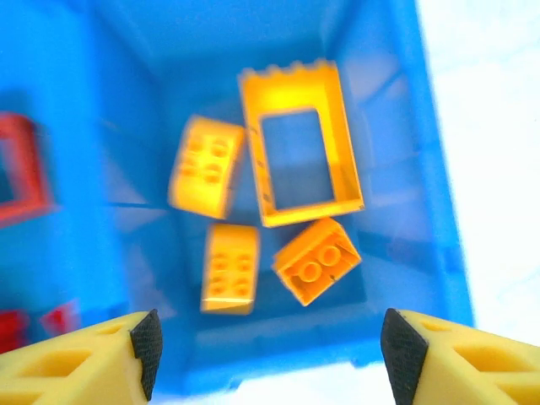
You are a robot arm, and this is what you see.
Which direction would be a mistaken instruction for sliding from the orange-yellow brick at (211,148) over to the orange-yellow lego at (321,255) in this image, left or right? left
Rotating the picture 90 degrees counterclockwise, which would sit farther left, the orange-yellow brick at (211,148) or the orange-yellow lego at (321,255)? the orange-yellow brick
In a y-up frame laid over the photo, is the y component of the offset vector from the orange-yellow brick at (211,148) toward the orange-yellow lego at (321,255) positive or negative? negative
